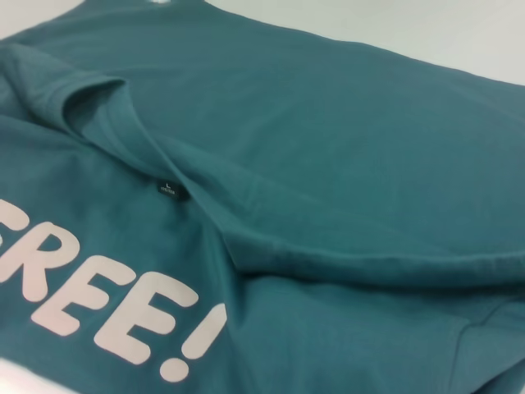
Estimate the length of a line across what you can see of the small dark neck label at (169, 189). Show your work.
True size ~ 2.4 cm
Edges: (157, 185), (189, 195)
Size in the image = sqrt((189 - 157)**2 + (195 - 185)**2) = 34 px
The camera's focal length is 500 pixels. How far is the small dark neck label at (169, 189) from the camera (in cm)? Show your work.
Distance = focal length * true size / size in the image = 500 * 2.4 / 34 = 35.3 cm
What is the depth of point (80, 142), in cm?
36.7
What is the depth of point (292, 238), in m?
0.321
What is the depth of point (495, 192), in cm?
36.5
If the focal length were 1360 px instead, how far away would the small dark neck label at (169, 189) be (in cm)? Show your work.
Distance = focal length * true size / size in the image = 1360 * 2.4 / 34 = 96.0 cm
